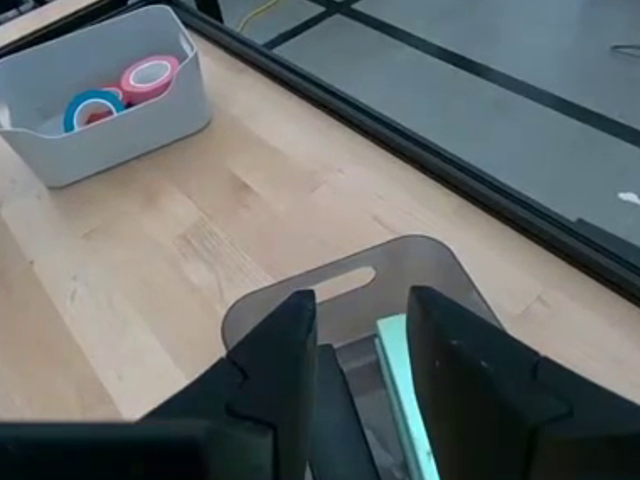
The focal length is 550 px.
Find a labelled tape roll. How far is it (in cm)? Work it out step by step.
Position in the image: (96, 103)
Edges: (64, 117), (118, 95)
Size in pixels = sqrt((118 - 64)**2 + (117 - 95)**2) = 58 px
True size ~ 5.6 cm
Depth = focal length * true size / size in pixels = 550 * 5.6 / 58 = 53.1 cm
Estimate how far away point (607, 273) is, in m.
0.36
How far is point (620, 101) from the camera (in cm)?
173.1
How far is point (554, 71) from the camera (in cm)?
188.8
